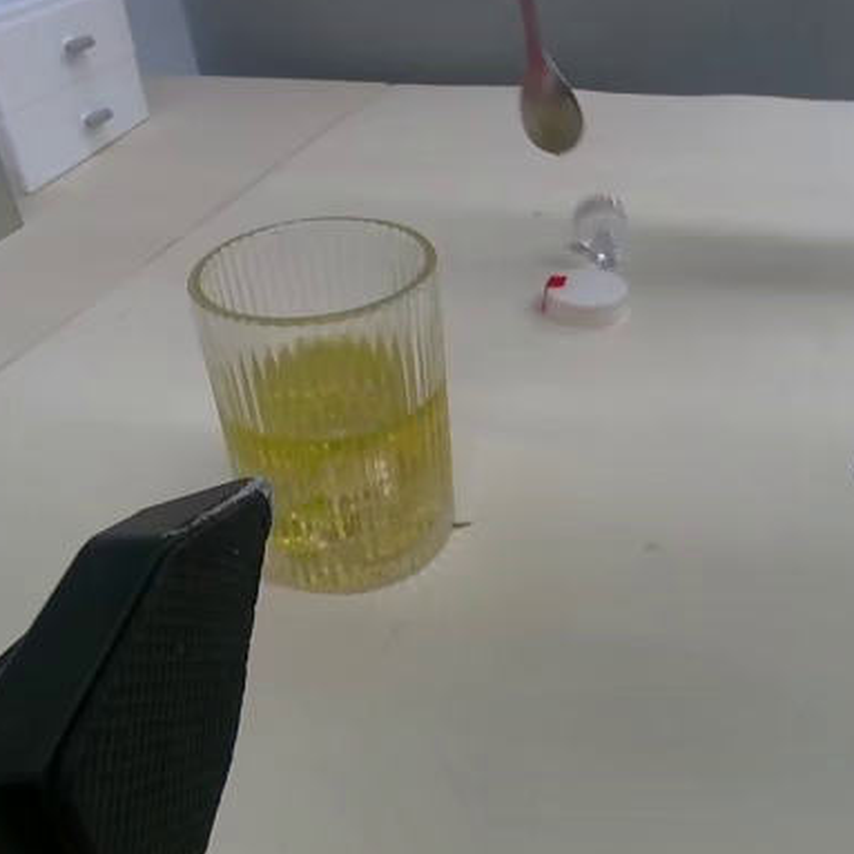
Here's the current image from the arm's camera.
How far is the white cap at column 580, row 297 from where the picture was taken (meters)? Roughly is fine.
0.40 m
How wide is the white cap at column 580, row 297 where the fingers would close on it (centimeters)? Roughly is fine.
4 cm
